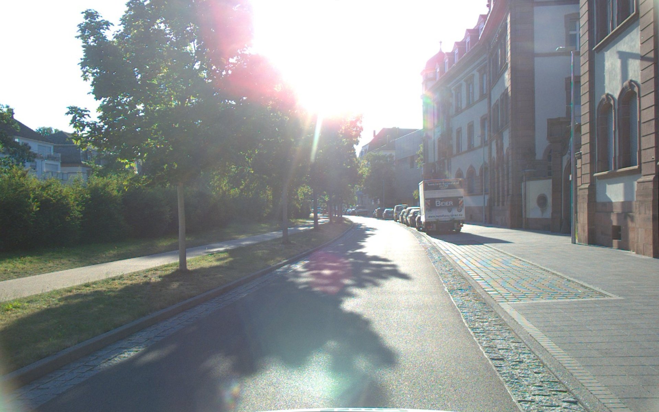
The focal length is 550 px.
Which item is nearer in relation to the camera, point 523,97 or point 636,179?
point 636,179

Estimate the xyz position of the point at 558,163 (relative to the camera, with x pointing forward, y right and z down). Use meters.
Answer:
(30.69, 12.36, -2.05)

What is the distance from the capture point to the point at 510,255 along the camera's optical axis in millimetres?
17157

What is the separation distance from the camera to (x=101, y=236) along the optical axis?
20.6m

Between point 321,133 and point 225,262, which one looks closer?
point 225,262

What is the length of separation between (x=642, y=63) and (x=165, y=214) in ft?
61.6

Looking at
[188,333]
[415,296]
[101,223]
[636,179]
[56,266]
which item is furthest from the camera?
[101,223]

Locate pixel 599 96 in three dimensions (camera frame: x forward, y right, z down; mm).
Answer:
(19891, 9480, -3629)

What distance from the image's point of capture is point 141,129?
1087cm

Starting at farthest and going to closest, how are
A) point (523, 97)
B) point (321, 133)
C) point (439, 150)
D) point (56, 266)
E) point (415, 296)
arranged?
point (439, 150)
point (523, 97)
point (321, 133)
point (56, 266)
point (415, 296)

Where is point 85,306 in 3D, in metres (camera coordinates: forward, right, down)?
(8.48, -3.82, 1.51)

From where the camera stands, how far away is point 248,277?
1244cm

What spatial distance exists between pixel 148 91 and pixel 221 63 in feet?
6.29

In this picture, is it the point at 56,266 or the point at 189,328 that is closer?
the point at 189,328

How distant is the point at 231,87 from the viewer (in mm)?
10602

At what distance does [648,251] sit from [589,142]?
6.36 metres

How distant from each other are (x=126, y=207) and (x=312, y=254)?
8571mm

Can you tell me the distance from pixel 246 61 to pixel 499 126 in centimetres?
3431

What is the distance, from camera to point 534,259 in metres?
15.1

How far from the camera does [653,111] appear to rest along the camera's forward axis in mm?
15172

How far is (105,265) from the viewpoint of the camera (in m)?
14.4

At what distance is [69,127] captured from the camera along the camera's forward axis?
440 inches

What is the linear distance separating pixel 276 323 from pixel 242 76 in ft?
17.3
